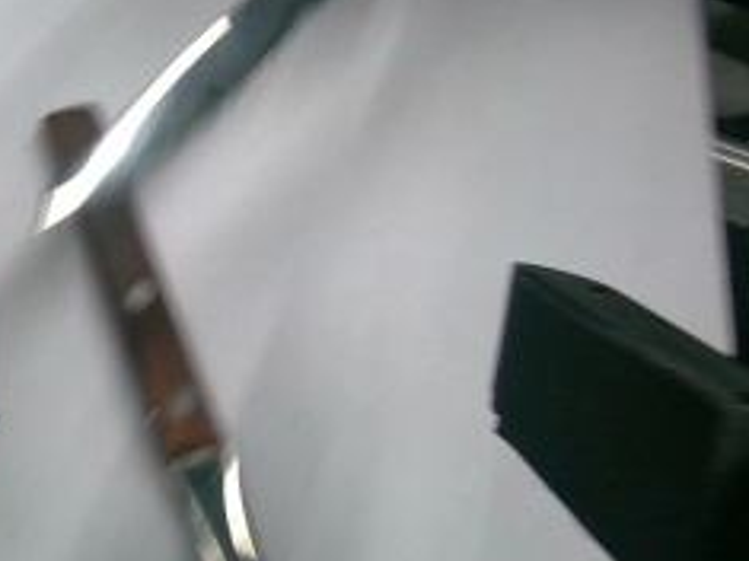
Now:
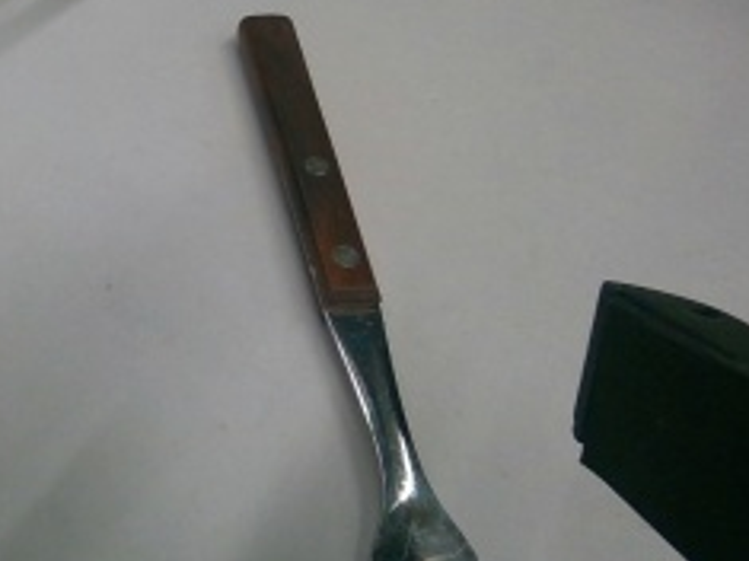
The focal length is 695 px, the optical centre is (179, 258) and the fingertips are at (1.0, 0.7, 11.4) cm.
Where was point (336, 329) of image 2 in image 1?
[187, 483]
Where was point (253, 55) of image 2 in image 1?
[59, 158]
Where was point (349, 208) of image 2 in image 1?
[179, 345]
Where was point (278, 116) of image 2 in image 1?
[93, 240]
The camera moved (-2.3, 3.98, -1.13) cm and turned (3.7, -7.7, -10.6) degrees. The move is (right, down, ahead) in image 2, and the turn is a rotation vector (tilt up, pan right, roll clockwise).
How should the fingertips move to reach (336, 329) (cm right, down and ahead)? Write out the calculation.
Same point in image 1: (187, 483)
Lens distortion: small
Corrected for the turn = (187, 483) rotated by (-3.7, 7.7, 10.6) degrees = (235, 542)
Shift in y = 542 - 329 = 213 px
Pixels from centre = 542 - 258 = 284 px
Depth = (focal length * move down - pixels from centre * move ahead) / shift = (695 * 3.98 - 284 * (-1.13)) / 213 = (2766.1 - (-320.92)) / 213 = 3087.02 / 213 = 14.5 cm
Right of the camera = (x - centre x) * depth / focal length = (336 - 179) * 14.5 / 695 = 3.3 cm
Down from the camera = (y - centre y) * depth / focal length = (329 - 258) * 14.5 / 695 = 1.5 cm
From the fingertips = (right, down, depth) - fingertips = (3.3, 1.5, 14.5) - (1.0, 0.7, 11.4) = (2.3, 0.8, 3.1) cm
If I closed now, would that point be between the fingertips? no
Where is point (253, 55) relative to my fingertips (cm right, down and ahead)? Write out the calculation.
Same point in image 1: (59, 158)
Lens distortion: small
Corrected for the turn = (59, 158) rotated by (-3.7, 7.7, 10.6) degrees = (169, 193)
Shift in y = 193 - 55 = 138 px
Pixels from centre = 193 - 258 = -65 px
Depth = (focal length * move down - pixels from centre * move ahead) / shift = (695 * 3.98 - (-65) * (-1.13)) / 138 = (2766.1 - 73.45) / 138 = 2692.65 / 138 = 19.5 cm
Right of the camera = (x - centre x) * depth / focal length = (253 - 179) * 19.5 / 695 = 2.1 cm
Down from the camera = (y - centre y) * depth / focal length = (55 - 258) * 19.5 / 695 = -5.7 cm
From the fingertips = (right, down, depth) - fingertips = (2.1, -5.7, 19.5) - (1.0, 0.7, 11.4) = (1.1, -6.4, 8.1) cm
If I closed now, would that point be between the fingertips? no
